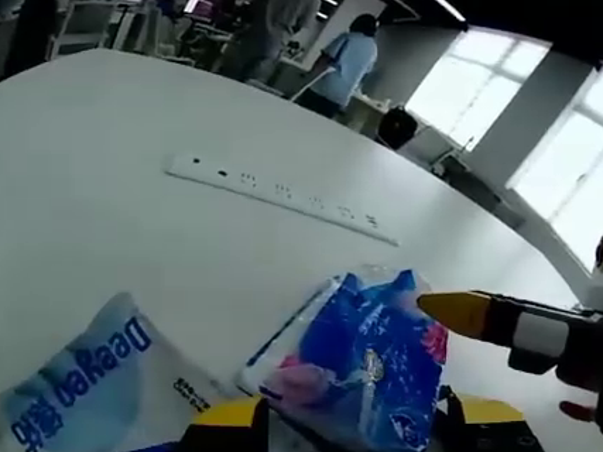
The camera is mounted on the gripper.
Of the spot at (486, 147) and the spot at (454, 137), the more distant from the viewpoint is the spot at (454, 137).
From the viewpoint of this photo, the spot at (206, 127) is forty centimetres away.
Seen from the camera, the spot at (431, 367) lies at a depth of sixteen centimetres.
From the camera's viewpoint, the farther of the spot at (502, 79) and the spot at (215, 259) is the spot at (502, 79).
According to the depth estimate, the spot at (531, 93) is two hundred fifteen centimetres from the camera.
